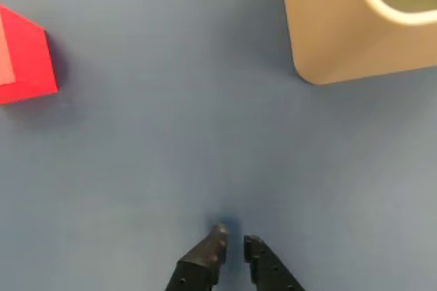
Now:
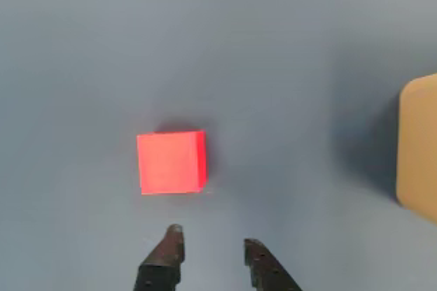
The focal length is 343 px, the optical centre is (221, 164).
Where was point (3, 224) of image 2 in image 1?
out of view
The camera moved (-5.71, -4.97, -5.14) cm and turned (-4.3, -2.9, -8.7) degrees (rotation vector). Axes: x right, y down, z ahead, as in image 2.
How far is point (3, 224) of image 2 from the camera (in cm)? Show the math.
Same point in image 1: out of view, so can't triangulate
Depth by eye ~ 19.9 cm
